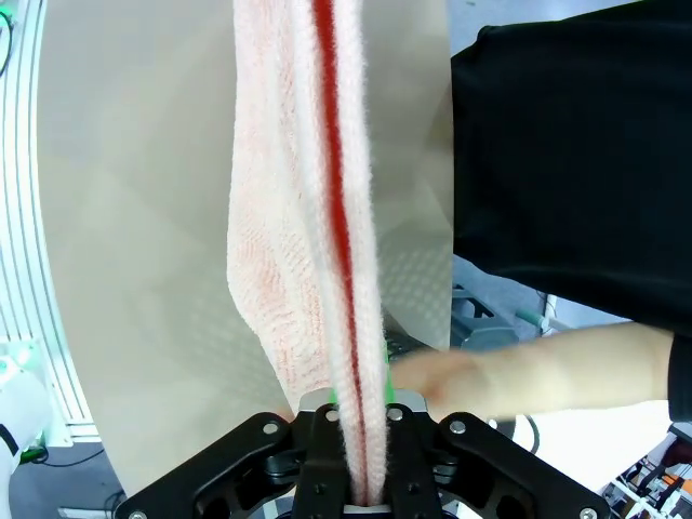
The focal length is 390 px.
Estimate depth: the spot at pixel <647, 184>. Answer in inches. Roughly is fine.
About 12 in

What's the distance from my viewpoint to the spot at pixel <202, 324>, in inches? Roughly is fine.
About 20 in

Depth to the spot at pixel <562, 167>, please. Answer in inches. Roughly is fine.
About 16 in

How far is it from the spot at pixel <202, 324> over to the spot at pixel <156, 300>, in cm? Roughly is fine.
About 7 cm

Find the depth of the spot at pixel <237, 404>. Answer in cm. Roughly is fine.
About 55 cm

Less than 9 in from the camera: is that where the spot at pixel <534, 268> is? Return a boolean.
False

